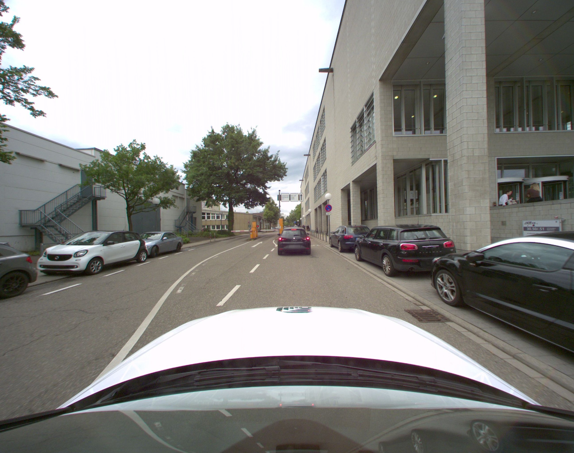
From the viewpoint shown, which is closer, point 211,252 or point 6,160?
point 6,160

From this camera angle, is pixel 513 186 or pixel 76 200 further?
pixel 76 200

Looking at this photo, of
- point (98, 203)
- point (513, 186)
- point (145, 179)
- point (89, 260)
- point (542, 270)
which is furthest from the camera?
point (98, 203)

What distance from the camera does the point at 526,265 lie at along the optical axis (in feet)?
8.83

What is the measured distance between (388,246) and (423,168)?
8602 mm

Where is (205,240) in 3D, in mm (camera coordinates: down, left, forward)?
(1836, 10220, 25558)

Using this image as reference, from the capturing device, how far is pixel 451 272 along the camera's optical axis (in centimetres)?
381

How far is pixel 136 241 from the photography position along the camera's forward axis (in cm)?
987

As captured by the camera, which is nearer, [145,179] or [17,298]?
[17,298]

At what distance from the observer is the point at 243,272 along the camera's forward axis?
23.5 feet

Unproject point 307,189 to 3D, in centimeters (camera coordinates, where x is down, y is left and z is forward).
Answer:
(-987, -458, 6006)

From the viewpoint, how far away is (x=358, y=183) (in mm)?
16943

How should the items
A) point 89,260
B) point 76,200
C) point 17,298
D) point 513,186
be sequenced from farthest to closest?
1. point 76,200
2. point 513,186
3. point 89,260
4. point 17,298

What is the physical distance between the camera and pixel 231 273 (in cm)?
705

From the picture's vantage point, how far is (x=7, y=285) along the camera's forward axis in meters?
5.16

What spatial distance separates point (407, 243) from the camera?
18.8 feet

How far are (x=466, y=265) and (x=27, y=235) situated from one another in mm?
22692

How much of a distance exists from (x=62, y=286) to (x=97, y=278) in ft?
3.65

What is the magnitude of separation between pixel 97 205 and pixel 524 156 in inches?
1215

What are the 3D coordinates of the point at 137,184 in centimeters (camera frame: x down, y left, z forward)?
(-281, 1072, 1496)

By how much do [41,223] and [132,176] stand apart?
6.36 metres

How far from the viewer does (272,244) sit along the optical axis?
18636 mm

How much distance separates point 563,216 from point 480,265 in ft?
29.7
